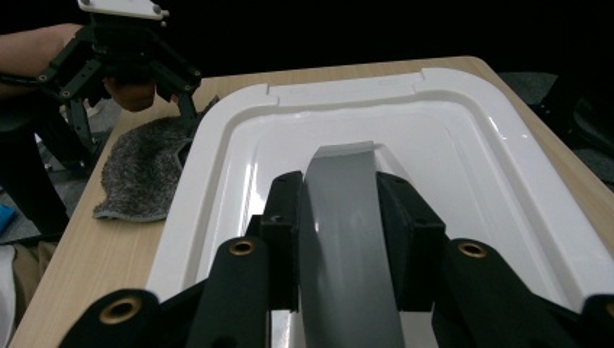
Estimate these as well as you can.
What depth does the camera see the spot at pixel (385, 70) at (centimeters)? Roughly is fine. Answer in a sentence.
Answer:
The depth of the spot at pixel (385, 70) is 54 centimeters.
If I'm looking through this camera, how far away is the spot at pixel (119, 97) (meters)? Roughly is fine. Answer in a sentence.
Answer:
The camera is separated from the spot at pixel (119, 97) by 0.35 meters.
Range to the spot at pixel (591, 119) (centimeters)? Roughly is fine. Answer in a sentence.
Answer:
The spot at pixel (591, 119) sits 133 centimeters from the camera.
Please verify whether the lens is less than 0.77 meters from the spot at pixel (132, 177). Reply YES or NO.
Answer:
YES
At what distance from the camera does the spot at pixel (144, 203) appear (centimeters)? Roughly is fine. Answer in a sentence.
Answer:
The spot at pixel (144, 203) has a depth from the camera of 35 centimeters.
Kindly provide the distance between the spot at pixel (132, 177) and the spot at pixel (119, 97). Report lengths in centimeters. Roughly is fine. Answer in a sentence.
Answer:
The real-world distance between the spot at pixel (132, 177) and the spot at pixel (119, 97) is approximately 9 centimeters.
